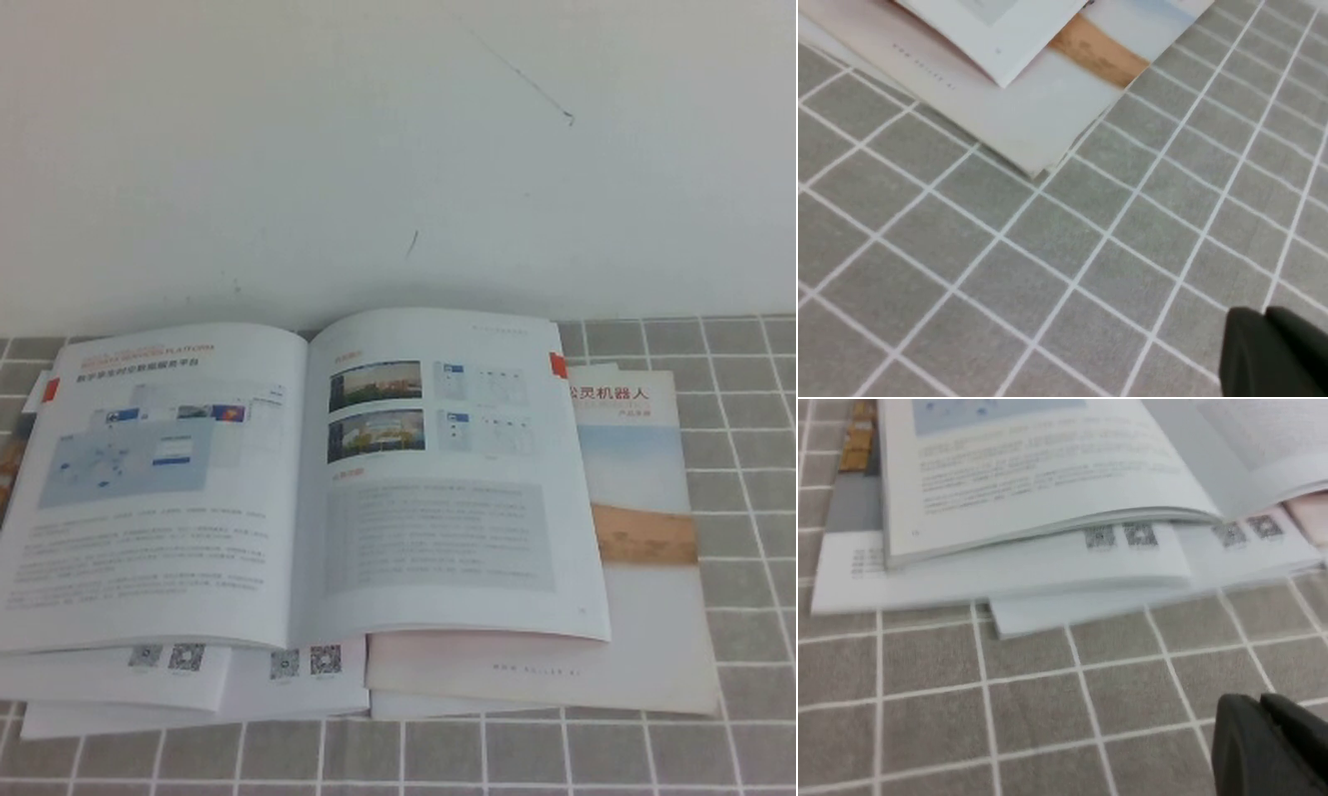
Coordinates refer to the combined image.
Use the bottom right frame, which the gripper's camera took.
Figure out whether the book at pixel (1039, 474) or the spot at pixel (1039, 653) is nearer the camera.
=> spot at pixel (1039, 653)
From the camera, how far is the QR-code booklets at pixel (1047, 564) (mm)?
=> 291
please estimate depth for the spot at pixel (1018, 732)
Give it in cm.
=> 24
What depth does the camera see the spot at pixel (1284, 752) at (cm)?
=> 8
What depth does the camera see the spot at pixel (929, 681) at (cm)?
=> 25
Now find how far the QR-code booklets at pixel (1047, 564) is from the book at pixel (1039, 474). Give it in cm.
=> 6
